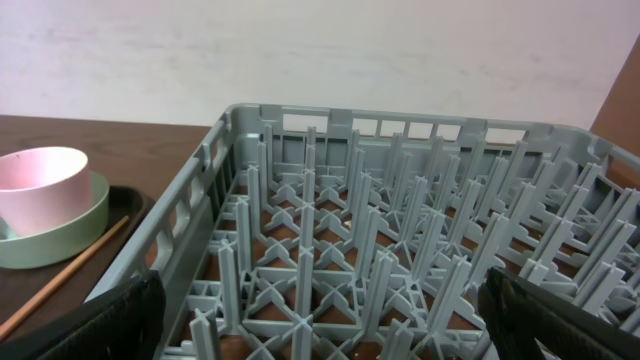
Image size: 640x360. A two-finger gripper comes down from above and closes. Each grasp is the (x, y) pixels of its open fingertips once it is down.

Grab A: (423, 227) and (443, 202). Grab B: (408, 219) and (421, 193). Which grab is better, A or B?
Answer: B

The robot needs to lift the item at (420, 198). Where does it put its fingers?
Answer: [[395, 208], [434, 201]]

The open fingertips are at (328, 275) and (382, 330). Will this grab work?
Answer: No

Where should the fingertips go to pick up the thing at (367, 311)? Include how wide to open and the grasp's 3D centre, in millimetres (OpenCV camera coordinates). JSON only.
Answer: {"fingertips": [[354, 283], [402, 296]], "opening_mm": 35, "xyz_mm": [44, 81, 235]}

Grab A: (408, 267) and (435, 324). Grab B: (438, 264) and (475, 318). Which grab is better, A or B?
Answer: B

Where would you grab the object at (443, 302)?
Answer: [[428, 264], [469, 320]]

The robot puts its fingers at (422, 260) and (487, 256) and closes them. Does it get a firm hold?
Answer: No

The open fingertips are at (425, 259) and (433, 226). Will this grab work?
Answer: Yes

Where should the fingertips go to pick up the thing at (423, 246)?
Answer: [[400, 245], [458, 237]]

